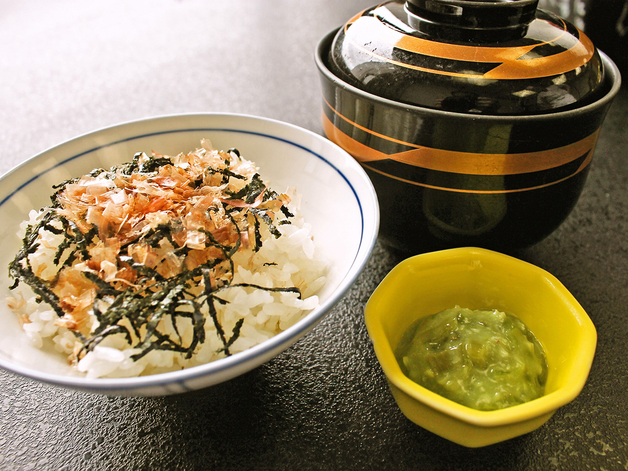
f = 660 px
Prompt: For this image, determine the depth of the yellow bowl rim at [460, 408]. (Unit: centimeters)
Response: Approximately 19.3 centimeters.

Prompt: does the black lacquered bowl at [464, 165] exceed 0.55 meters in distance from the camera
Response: No.

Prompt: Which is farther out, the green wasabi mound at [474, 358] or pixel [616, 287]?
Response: Pixel [616, 287] lies farther out.

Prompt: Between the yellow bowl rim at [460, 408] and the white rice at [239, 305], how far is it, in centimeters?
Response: Close to 7.8 centimeters.

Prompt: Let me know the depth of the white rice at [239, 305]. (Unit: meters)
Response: Estimated at 0.220 meters.

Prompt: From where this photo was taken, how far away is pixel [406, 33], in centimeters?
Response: It's 24.9 centimeters away.

